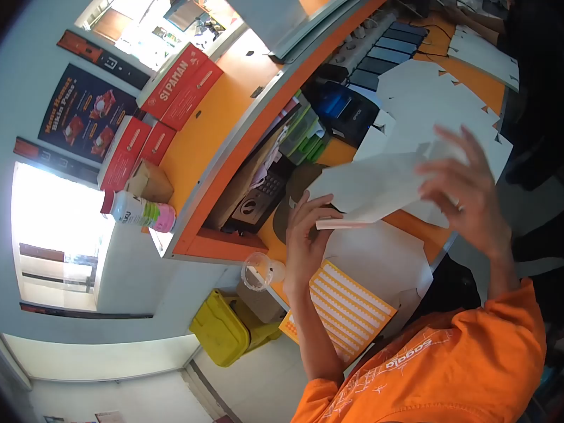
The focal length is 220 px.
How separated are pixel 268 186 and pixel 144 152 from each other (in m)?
0.322

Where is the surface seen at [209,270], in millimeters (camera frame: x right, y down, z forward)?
(-380, 309, 1055)

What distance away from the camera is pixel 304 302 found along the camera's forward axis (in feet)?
0.979

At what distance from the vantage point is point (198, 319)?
113.7 cm

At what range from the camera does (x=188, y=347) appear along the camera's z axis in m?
1.683

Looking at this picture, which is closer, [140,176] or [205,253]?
[140,176]

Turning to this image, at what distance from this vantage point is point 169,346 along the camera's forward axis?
5.253 feet

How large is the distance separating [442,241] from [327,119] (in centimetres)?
41.7

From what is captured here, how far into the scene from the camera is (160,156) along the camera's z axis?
446 millimetres

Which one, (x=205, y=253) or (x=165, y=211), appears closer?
(x=165, y=211)

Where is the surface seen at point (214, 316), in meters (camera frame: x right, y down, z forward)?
(-0.381, 0.583, 1.067)

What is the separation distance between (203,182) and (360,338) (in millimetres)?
394

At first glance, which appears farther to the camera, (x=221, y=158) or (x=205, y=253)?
(x=205, y=253)

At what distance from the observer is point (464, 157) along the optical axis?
152mm

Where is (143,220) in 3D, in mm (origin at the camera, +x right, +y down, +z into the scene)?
(-228, 15, 303)

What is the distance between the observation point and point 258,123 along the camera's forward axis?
34.4 centimetres

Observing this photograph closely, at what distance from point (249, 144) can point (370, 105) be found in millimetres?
344

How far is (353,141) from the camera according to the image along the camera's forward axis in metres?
0.512

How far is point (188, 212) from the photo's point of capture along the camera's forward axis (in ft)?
1.168

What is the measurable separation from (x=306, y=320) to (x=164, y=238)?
291mm

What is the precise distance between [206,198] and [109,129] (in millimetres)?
363
